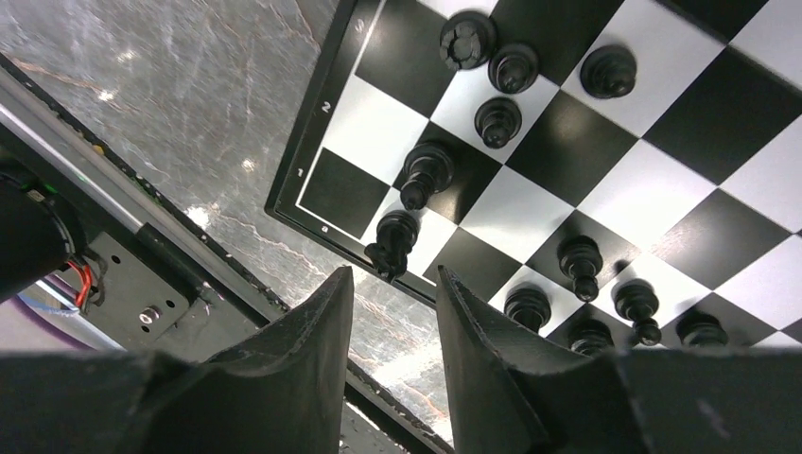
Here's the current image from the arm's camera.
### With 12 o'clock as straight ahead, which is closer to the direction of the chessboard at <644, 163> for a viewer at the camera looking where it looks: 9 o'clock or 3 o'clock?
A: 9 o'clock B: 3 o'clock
B

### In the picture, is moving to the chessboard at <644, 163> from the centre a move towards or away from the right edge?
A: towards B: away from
A

